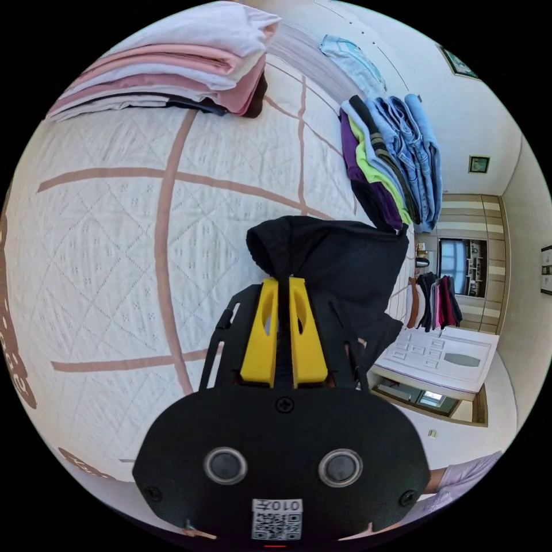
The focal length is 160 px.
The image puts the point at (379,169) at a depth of twenty-five centimetres.
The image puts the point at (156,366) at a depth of twelve centimetres.
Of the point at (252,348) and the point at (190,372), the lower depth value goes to the point at (252,348).
